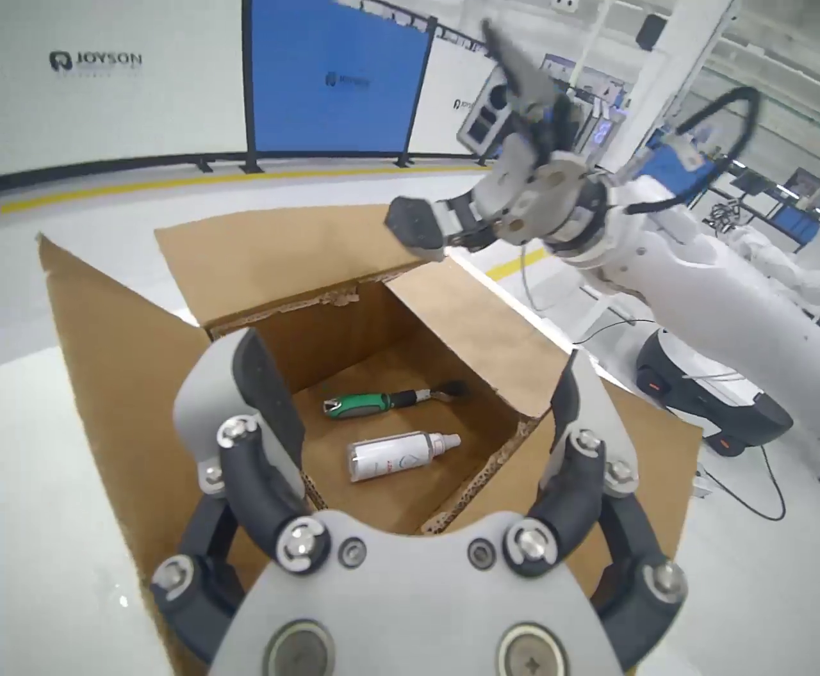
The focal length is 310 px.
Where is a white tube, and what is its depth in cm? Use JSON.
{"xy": [371, 458], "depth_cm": 32.8}
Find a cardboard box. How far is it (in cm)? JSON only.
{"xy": [348, 313], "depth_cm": 37.1}
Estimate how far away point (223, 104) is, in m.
1.771
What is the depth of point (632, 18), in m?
4.640
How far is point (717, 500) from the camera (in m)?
1.208
